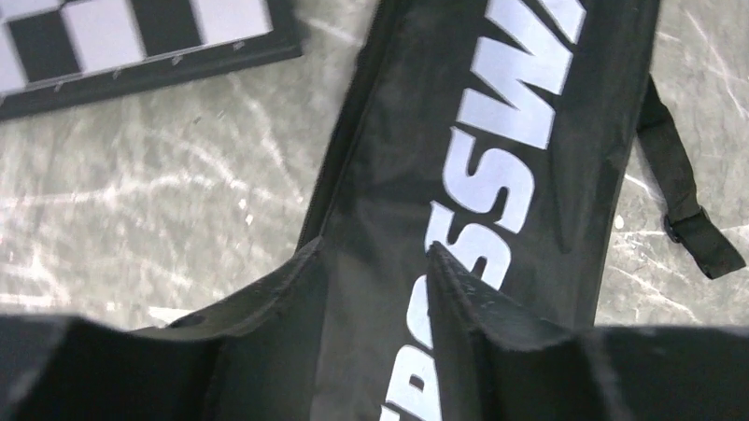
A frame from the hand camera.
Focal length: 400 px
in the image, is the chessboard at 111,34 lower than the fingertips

No

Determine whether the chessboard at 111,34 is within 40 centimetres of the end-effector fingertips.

Yes

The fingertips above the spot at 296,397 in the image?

Yes

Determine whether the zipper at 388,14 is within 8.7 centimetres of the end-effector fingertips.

No

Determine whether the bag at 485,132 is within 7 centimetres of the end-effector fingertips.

No

